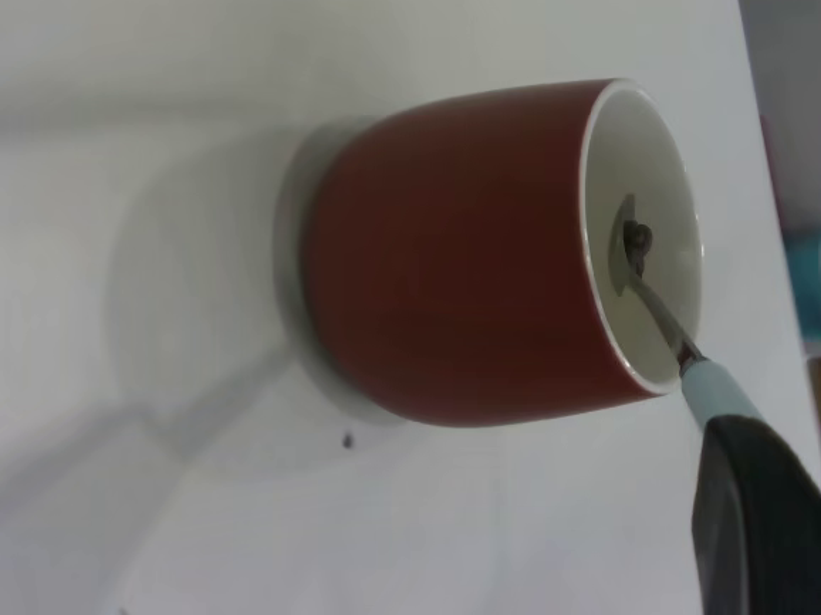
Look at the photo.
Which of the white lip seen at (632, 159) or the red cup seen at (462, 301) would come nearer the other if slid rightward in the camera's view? the red cup
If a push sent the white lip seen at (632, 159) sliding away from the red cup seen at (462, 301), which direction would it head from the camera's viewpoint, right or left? right
